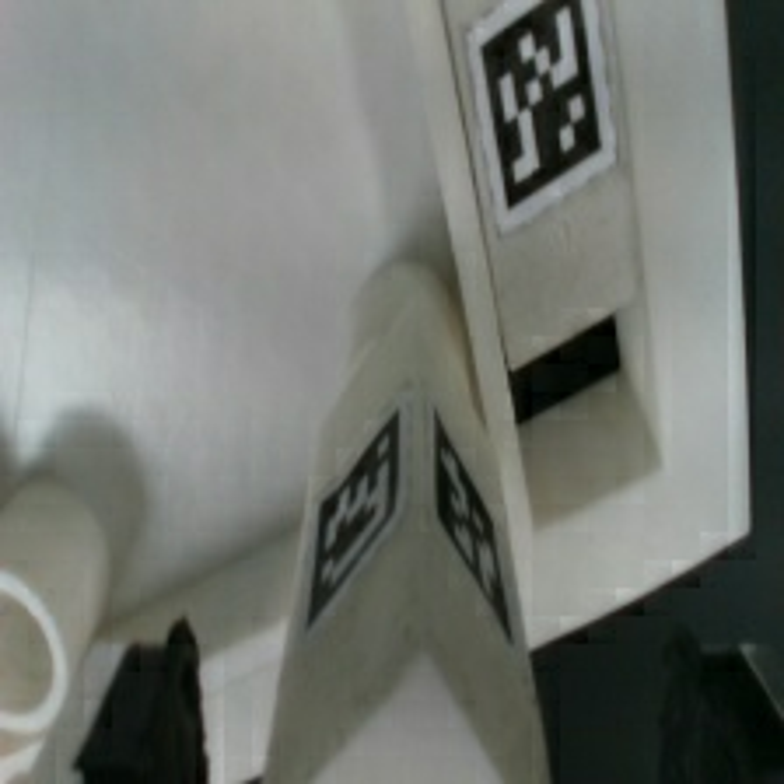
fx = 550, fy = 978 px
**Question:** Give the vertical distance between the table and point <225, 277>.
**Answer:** 0.0 cm

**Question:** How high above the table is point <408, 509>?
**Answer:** 7.1 cm

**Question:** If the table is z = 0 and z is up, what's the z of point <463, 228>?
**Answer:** 2.6 cm

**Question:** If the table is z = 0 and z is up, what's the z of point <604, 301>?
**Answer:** 2.7 cm

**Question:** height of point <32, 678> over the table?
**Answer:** 1.9 cm

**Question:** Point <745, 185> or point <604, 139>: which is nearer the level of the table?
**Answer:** Point <745, 185>

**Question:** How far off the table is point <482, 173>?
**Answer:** 2.6 cm

